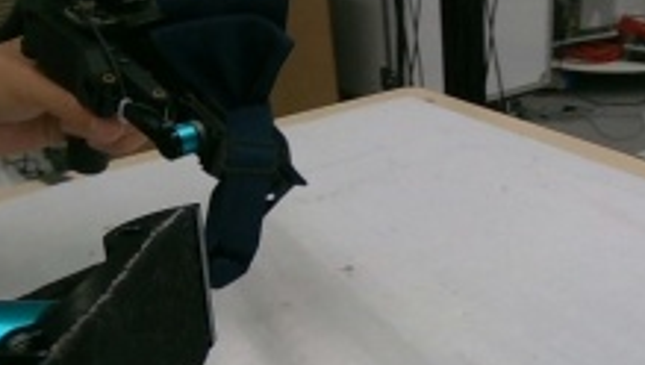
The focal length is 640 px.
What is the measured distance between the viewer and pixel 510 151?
0.559 m

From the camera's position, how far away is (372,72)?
2.475m

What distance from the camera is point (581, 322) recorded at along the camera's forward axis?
1.069 feet

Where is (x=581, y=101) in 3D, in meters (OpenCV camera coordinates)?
(1.137, -0.356, 2.700)

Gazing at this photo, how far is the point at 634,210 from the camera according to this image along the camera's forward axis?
16.96 inches

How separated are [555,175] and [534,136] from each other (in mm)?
146

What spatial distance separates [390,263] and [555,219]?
12.5 cm

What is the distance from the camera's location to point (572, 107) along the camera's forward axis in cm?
266.0

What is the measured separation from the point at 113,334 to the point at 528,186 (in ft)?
1.490

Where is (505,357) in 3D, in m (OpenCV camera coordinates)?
(0.092, 0.088, 0.309)

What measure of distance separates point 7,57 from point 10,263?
19.4 centimetres

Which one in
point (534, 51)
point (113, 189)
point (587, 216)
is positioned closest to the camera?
point (587, 216)

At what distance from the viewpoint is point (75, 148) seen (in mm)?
376

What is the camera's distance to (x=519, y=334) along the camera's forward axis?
324 millimetres

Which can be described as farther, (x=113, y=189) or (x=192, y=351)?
(x=113, y=189)

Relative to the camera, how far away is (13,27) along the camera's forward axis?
0.348 m

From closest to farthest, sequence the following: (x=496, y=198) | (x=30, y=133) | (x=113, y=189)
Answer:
(x=30, y=133)
(x=496, y=198)
(x=113, y=189)

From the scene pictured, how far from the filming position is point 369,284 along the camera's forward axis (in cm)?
39.1

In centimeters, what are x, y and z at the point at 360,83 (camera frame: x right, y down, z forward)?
(16.1, -38.8, 256.0)

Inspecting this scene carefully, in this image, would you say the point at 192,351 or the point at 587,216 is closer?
the point at 192,351

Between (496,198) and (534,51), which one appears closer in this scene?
(496,198)

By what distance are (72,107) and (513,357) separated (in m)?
0.249

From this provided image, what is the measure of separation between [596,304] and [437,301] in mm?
89
